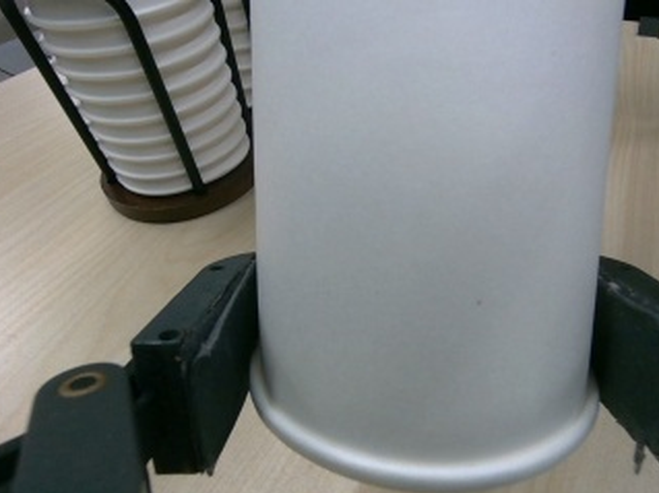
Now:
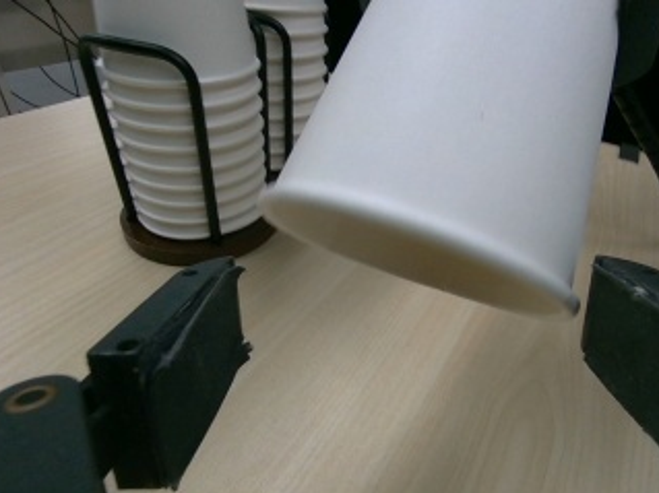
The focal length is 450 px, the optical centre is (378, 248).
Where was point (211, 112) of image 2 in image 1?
[159, 49]
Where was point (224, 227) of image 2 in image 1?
[205, 176]
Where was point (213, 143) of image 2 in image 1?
[170, 85]
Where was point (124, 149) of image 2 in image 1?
[81, 106]
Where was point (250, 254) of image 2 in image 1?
[240, 200]
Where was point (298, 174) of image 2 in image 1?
moved
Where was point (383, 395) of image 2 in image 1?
hidden
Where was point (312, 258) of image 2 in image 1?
hidden
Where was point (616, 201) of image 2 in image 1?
[636, 85]
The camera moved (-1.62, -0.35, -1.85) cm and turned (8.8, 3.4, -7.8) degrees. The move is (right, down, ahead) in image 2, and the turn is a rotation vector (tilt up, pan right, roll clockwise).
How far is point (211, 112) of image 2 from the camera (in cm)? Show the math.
Match in image 1: (159, 49)
Lens distortion: small
Corrected for the turn = (159, 49) rotated by (-8.8, -3.4, 7.8) degrees = (163, 94)
Disparity in x = 163 − 211 = -48 px
Pixels from centre = 163 − 378 = -215 px
Depth = (focal length × move right − pixels from centre × move ahead) ÷ disparity = (450 × (-1.62) − (-215) × (-1.85)) ÷ (-48) = (-729 − 397.75) ÷ (-48) = -1126.75 ÷ (-48) = 23.5 cm
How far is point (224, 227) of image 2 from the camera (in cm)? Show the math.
Match in image 1: (205, 176)
Lens distortion: small
Corrected for the turn = (205, 176) rotated by (-8.8, -3.4, 7.8) degrees = (184, 220)
Disparity in x = 184 − 224 = -40 px
Pixels from centre = 184 − 378 = -194 px
Depth = (focal length × move right − pixels from centre × move ahead) ÷ disparity = (450 × (-1.62) − (-194) × (-1.85)) ÷ (-40) = (-729 − 358.9) ÷ (-40) = -1087.9 ÷ (-40) = 27.2 cm
